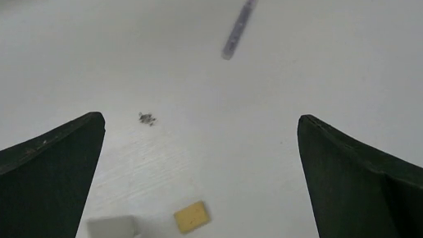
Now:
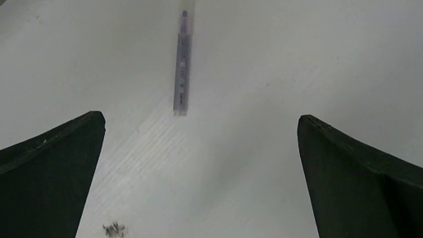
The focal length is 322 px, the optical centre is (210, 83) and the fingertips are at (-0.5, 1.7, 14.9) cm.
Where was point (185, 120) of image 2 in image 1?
[227, 63]
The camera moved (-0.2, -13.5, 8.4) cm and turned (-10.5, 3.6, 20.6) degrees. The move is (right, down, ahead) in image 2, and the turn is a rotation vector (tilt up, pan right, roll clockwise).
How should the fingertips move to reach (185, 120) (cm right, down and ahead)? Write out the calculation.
Same point in image 1: (227, 63)
Lens distortion: small
Corrected for the turn = (227, 63) rotated by (10.5, -3.6, -20.6) degrees = (188, 2)
Parallax in y = 2 - 120 = -118 px
Pixels from centre = 2 - 83 = -81 px
Depth = (focal length · move down - pixels from centre · move ahead) / parallax = (322 · (-13.5) - (-81) · 8.4) / (-118) = (-4347 - (-680.4)) / (-118) = -3666.6 / (-118) = 31.1 cm
Right of the camera = (x - centre x) · depth / focal length = (185 - 210) · 31.1 / 322 = -2.4 cm
Down from the camera = (y - centre y) · depth / focal length = (120 - 83) · 31.1 / 322 = 3.6 cm
From the fingertips = (right, down, depth) - fingertips = (-2.4, 3.6, 31.1) - (-0.5, 1.7, 14.9) = (-1.9, 1.9, 16.2) cm
Between the fingers? no
